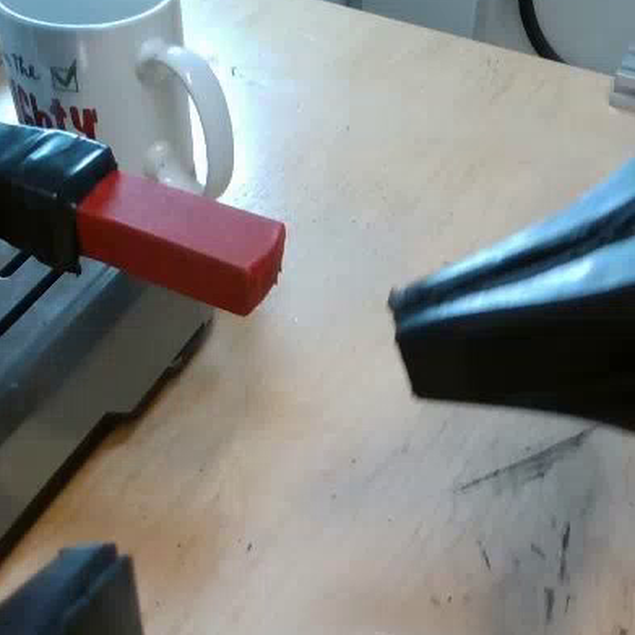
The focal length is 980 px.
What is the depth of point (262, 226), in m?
0.236
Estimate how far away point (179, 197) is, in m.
0.239
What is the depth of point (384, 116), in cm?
55.6
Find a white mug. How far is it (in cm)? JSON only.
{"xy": [91, 44], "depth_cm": 41.7}
